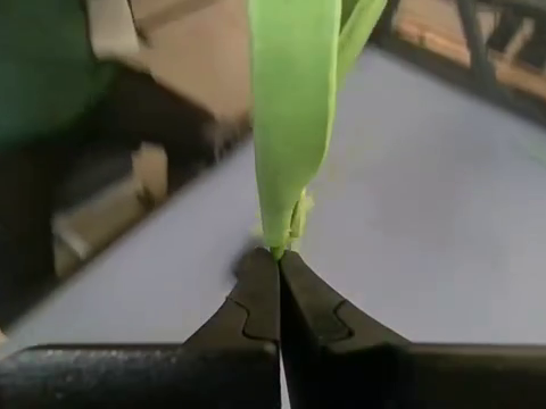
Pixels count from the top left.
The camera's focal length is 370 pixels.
closer: the surface at (x=188, y=235) or the flower at (x=292, y=103): flower at (x=292, y=103)
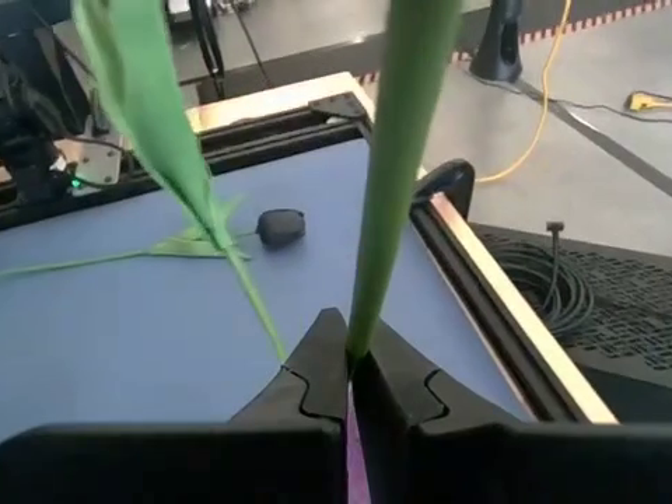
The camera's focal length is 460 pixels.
closer: the surface at (x=347, y=98) or the leaf at (x=154, y=119): leaf at (x=154, y=119)
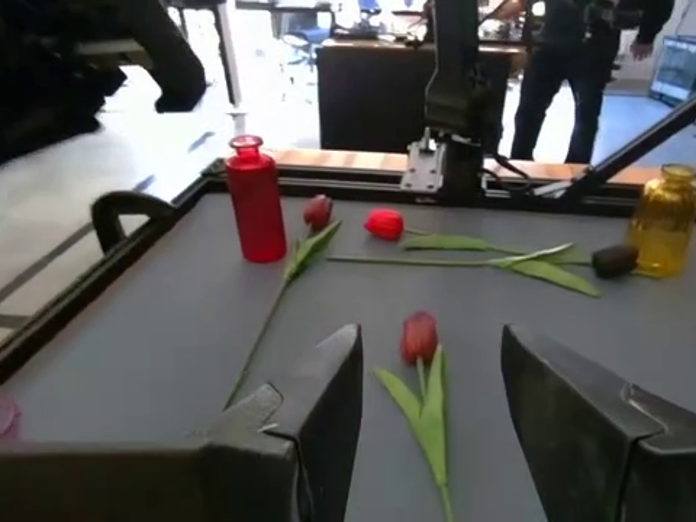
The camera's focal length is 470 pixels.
closer: the red tulip at (x=419, y=337) or the surface at (x=212, y=250): red tulip at (x=419, y=337)
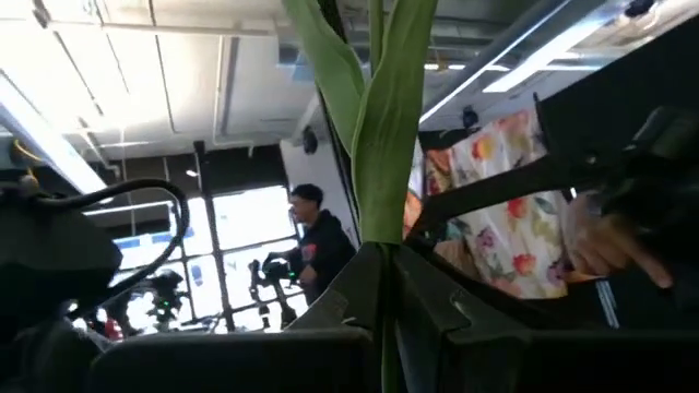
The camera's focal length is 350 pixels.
closer: the surface at (x=517, y=212) or the long leaves at (x=376, y=98): long leaves at (x=376, y=98)
